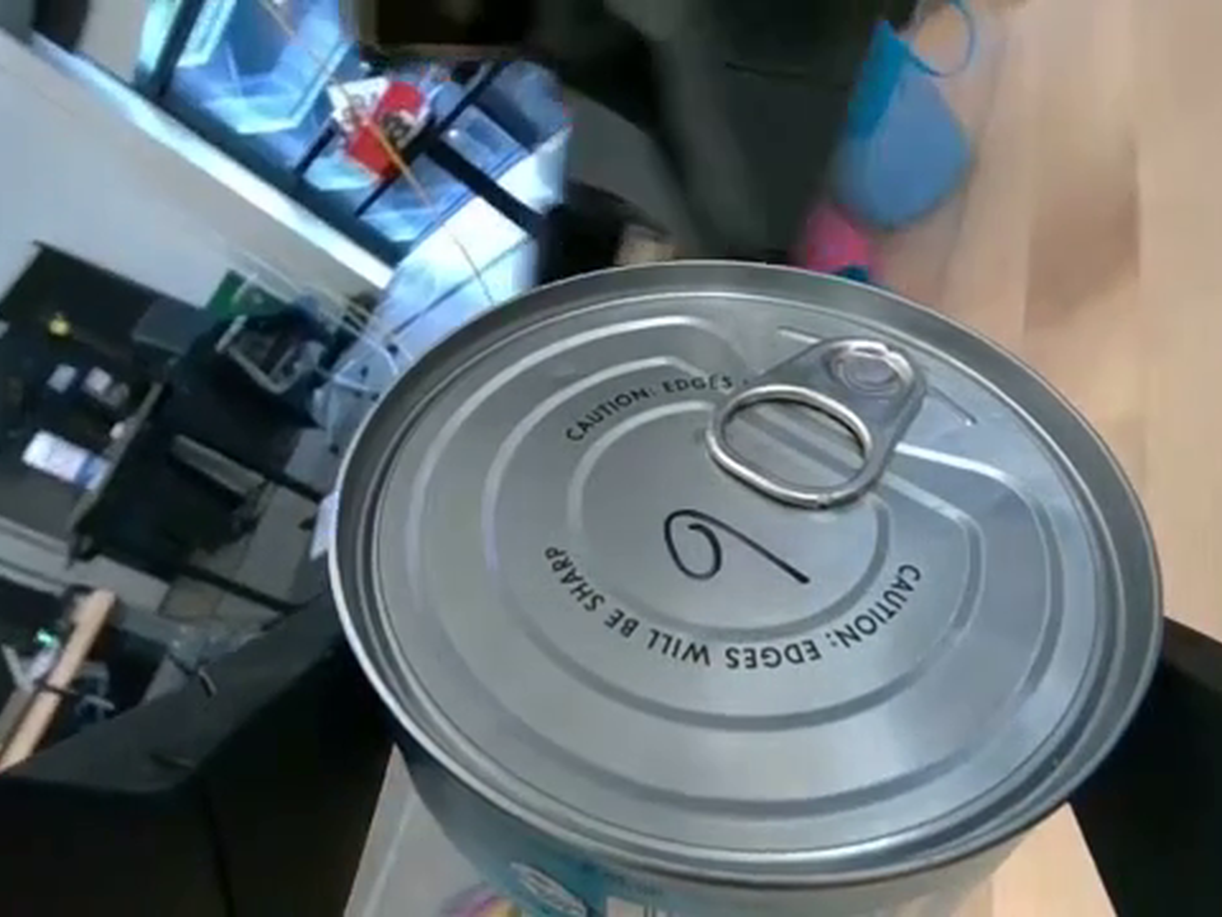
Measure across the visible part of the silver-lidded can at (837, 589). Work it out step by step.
Physical size ≈ 8.5 cm
Opposite edges: (334, 589), (1159, 589)
Size in the image = 1159 − 334 = 825 px
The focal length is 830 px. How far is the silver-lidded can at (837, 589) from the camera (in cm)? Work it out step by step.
Depth = focal length × physical size ÷ size in the image = 830 × 8.5 ÷ 825 = 8.6 cm
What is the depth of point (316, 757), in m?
0.085
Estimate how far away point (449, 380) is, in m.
0.101
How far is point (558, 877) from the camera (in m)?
0.076
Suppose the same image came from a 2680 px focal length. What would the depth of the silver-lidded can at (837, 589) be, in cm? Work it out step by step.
Depth = focal length × physical size ÷ size in the image = 2680 × 8.5 ÷ 825 = 27.6 cm
